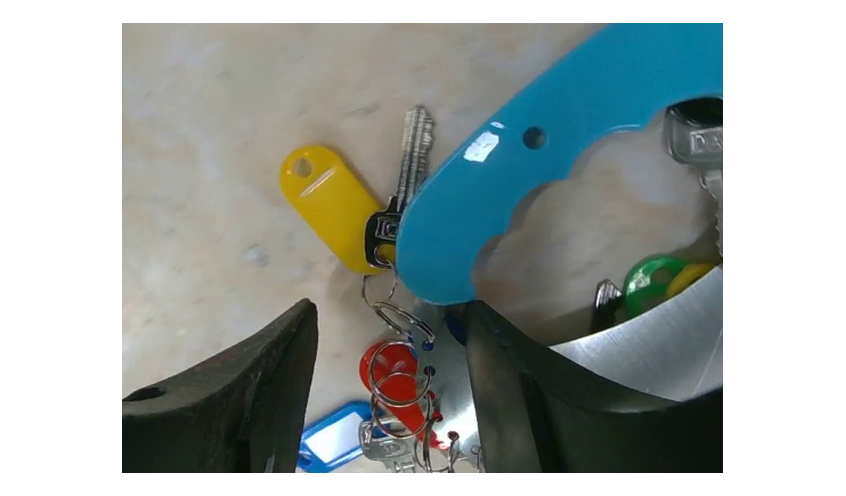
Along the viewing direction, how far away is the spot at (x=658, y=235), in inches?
approximately 5.4 inches

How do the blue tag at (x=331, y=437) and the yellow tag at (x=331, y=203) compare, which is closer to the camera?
the yellow tag

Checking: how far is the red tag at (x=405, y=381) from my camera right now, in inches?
approximately 6.5 inches

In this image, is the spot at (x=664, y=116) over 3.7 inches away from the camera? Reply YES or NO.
YES

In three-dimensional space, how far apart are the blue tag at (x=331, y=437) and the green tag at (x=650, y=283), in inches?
approximately 5.2 inches

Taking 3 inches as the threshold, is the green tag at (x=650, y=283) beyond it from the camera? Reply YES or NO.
YES

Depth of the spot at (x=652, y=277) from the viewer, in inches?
approximately 5.5 inches

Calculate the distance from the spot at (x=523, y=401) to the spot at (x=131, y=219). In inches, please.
approximately 6.2 inches

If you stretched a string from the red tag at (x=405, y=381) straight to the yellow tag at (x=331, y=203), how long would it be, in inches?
approximately 2.8 inches

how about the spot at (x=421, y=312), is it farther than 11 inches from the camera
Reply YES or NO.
NO

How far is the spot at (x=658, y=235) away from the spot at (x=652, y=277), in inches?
approximately 0.5 inches

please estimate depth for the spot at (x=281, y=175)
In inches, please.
approximately 5.7 inches

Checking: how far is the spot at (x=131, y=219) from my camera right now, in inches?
approximately 6.4 inches

